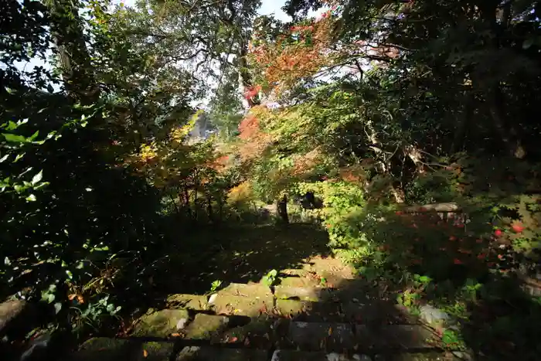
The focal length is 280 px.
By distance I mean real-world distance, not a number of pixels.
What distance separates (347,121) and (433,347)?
420 cm

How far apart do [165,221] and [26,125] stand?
6.33 ft

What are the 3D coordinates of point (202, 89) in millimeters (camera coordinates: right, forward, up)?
(-2585, 10602, 3485)

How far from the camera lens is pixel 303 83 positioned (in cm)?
589

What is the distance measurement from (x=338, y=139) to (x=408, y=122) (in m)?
1.93

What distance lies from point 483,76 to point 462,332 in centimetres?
234

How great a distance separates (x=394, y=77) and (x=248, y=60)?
499 centimetres

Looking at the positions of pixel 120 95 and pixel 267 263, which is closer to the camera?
pixel 120 95

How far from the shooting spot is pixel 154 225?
3.29m

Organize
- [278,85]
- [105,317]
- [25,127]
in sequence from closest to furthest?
1. [25,127]
2. [105,317]
3. [278,85]

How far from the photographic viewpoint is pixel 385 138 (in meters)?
5.48

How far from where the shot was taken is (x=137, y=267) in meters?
3.02

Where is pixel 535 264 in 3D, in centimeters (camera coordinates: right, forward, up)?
(252, 263, -80)

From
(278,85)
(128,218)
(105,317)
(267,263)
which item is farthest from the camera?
(278,85)

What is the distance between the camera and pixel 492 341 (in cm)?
203

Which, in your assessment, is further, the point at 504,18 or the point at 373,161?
the point at 373,161

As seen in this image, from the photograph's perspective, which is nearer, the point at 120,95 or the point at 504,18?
the point at 504,18

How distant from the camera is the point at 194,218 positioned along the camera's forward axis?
6.91m

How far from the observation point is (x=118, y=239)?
277 cm

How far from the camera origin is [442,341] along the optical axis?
2.16 metres

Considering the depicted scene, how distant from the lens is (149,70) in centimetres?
492

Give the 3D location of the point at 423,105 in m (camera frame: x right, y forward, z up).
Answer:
(2.18, 3.95, 1.07)

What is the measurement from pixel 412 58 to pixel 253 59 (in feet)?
14.4
